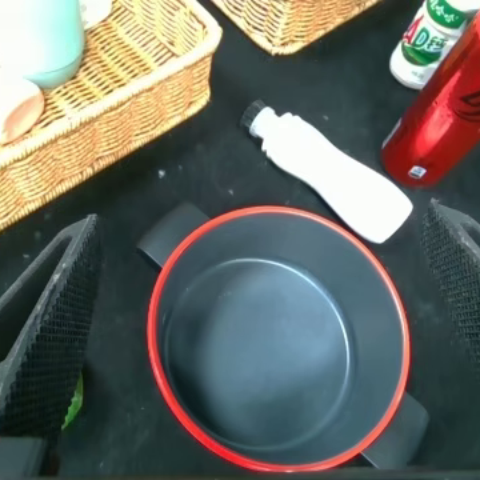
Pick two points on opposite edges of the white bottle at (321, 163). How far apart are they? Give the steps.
Physical size ≈ 15.0 cm
Opposite edges: (252, 104), (397, 227)
Apparent size = √((397 − 252)² + (227 − 104)²) = 190 px
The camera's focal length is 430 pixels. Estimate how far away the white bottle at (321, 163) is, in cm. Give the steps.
Distance from the camera = focal length × physical size / apparent size = 430 × 15.0 / 190 = 33.9 cm
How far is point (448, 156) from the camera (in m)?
0.327
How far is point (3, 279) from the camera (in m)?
0.291
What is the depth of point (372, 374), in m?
0.263
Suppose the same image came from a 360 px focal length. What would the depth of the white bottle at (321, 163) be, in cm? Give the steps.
Distance from the camera = focal length × physical size / apparent size = 360 × 15.0 / 190 = 28.4 cm
